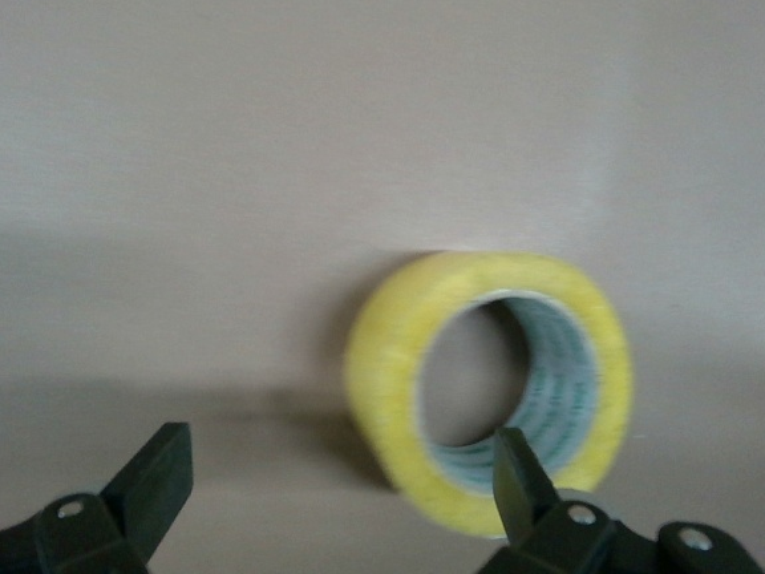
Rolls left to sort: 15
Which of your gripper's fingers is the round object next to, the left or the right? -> The right finger
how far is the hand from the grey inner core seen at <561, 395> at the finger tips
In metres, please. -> 0.109 metres
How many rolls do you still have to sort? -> There are 15 rolls left to sort.
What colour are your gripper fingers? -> Black
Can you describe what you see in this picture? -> A roll of yellow tape sits on a plain greyish surface, with two black gripper fingers reaching in from the bottom of the view.
